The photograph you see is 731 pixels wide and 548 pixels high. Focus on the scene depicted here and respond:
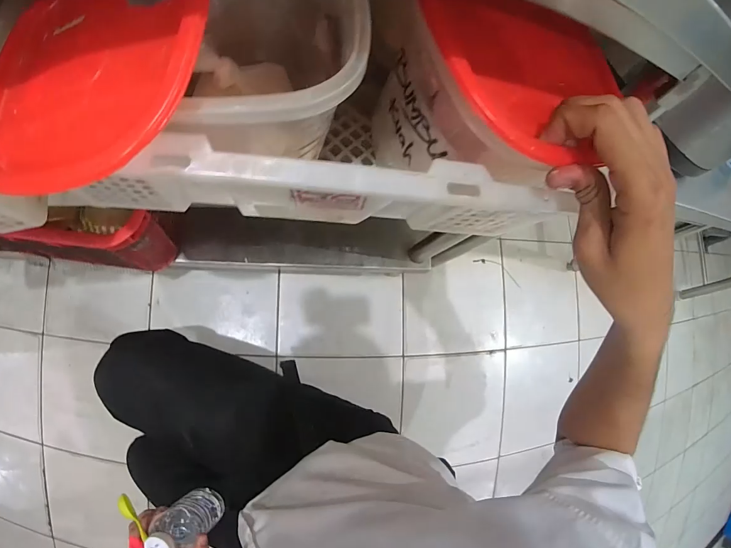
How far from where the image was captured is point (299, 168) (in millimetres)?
193

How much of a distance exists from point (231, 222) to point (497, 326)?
72.2cm

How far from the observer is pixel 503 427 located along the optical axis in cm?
94.8

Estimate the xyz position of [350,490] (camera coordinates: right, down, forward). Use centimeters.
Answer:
(-0.5, 24.5, 39.1)

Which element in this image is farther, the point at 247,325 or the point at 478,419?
the point at 478,419

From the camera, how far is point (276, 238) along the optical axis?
2.340 feet

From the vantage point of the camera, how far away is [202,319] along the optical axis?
80.8 cm

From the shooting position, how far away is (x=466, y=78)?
18.5 cm

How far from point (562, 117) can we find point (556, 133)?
0.011m

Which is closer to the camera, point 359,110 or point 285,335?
point 359,110

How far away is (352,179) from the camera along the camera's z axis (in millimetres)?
201

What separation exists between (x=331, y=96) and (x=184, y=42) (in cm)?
7.6

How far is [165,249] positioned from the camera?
57.3 centimetres

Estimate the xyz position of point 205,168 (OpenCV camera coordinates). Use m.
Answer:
(-0.080, -0.054, 0.179)

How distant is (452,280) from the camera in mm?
976

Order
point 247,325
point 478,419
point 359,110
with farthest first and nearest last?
1. point 478,419
2. point 247,325
3. point 359,110

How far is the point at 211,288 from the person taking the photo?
820mm

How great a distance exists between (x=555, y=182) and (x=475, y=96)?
0.068m

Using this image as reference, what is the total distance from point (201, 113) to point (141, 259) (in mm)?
488

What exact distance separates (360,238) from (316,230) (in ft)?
0.296

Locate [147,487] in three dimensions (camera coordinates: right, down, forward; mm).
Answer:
(-391, 431, 576)

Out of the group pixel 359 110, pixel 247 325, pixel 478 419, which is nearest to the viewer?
pixel 359 110
